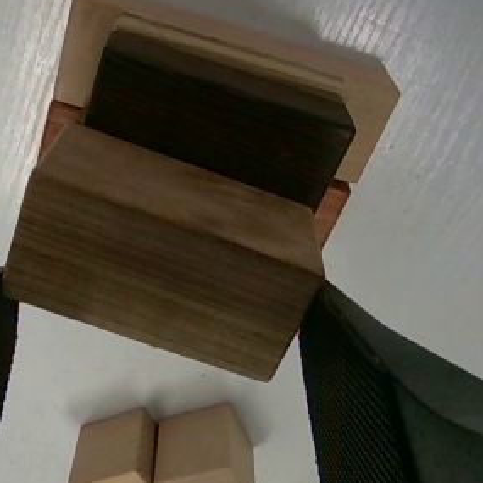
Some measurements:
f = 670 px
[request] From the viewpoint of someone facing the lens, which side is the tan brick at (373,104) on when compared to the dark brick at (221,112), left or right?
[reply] Left.
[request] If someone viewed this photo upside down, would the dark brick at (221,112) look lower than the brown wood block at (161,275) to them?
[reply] Yes.
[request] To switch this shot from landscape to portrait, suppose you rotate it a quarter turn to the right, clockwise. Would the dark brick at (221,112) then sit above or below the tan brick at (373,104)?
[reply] Above.
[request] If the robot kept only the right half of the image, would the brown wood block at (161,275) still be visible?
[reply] No.
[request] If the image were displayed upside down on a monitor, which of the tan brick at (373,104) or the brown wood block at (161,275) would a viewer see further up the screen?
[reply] The brown wood block.
